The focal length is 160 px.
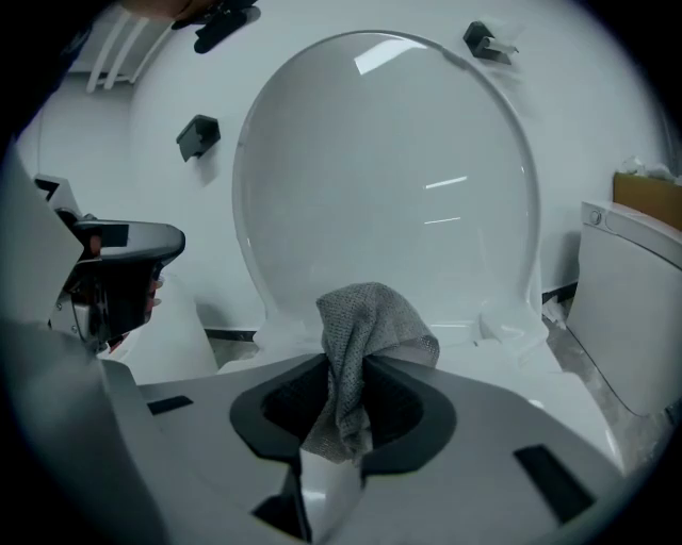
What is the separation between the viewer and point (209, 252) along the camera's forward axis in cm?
69.1

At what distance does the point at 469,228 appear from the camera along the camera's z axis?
0.129 m

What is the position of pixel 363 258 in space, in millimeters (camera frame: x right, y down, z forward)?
(22, -17, 178)

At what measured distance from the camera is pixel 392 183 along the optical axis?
5.88 inches

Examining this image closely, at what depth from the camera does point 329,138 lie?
0.156m

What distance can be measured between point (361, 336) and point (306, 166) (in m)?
0.193

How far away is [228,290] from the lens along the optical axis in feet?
2.485

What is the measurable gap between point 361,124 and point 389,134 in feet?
0.115

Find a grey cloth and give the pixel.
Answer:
(362,325)

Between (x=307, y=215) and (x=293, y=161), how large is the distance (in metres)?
0.074

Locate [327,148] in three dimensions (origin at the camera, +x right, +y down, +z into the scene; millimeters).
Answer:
(-19, -145, 160)

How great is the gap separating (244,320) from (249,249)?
0.810m

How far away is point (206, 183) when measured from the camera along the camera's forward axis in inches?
21.80

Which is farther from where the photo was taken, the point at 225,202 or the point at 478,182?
the point at 225,202

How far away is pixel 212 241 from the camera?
660 millimetres

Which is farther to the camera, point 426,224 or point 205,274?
point 205,274

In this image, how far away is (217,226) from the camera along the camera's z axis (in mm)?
624

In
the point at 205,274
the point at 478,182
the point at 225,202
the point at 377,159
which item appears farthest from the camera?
the point at 205,274
